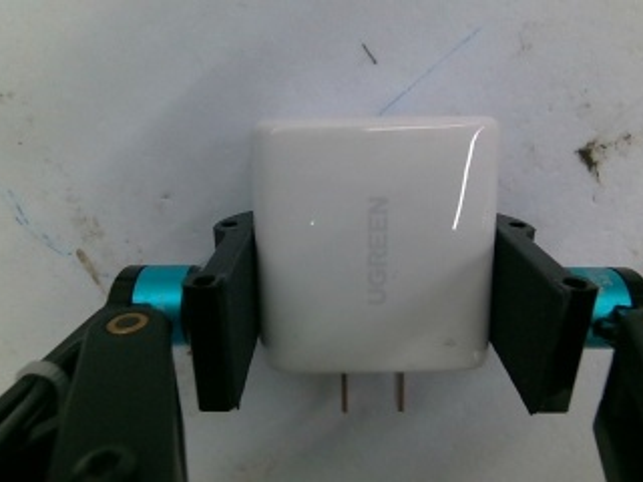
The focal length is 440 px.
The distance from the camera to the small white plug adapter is 76 mm.
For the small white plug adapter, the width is 42 mm.
